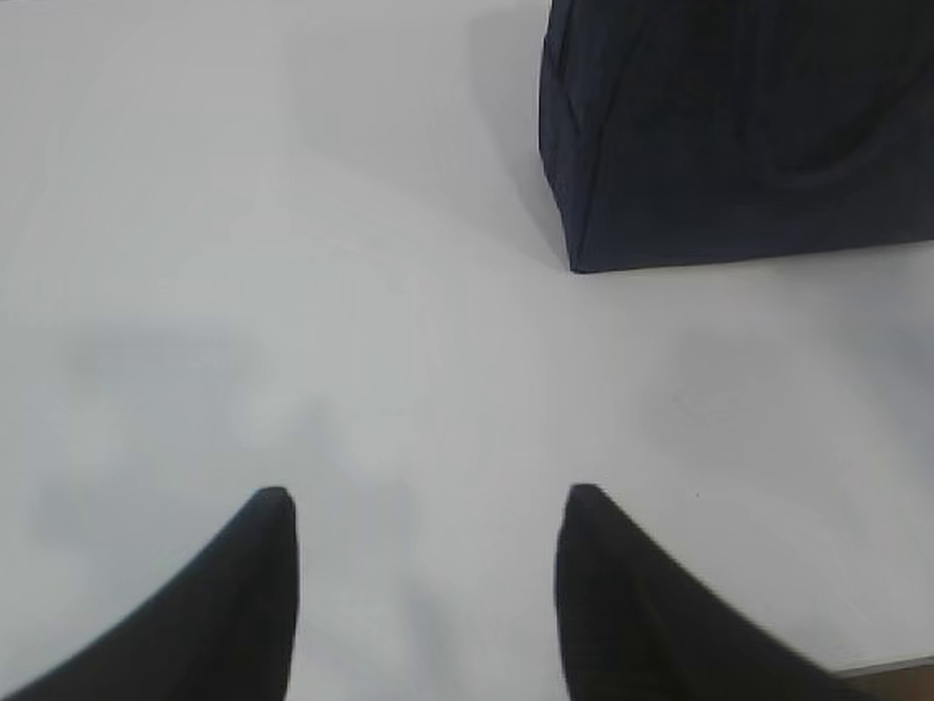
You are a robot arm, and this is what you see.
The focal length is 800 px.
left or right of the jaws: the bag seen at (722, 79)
From what I can see, right.

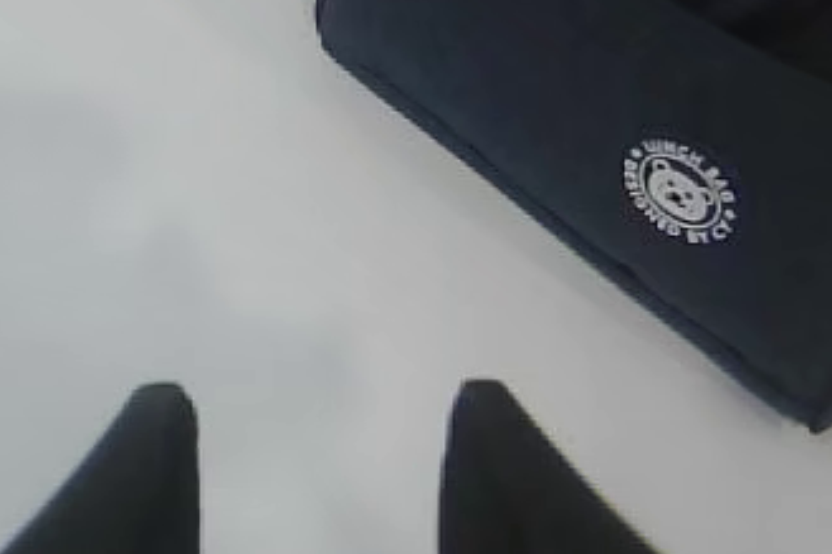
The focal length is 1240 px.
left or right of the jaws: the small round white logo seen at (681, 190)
From what I can see, right.

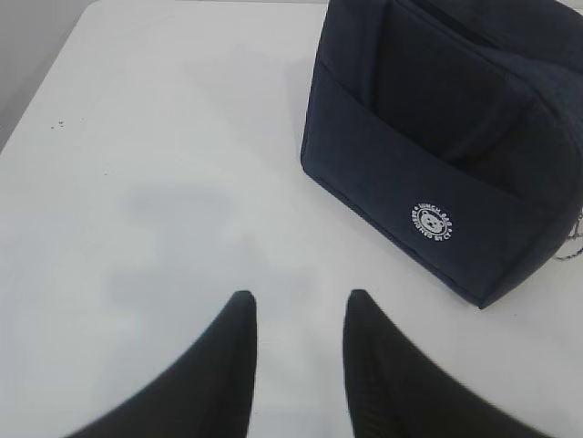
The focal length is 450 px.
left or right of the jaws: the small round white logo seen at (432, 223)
From what I can see, right.

